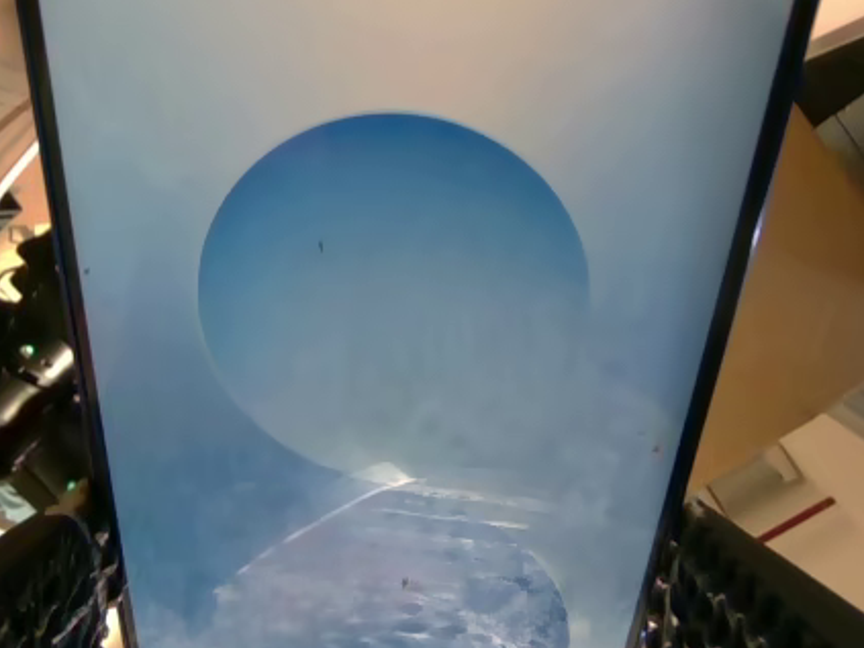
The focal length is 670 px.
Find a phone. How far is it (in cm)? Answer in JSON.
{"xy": [411, 133], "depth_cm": 7.3}
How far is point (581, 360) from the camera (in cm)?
8.3
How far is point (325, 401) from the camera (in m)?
0.085
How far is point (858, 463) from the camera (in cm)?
278.4
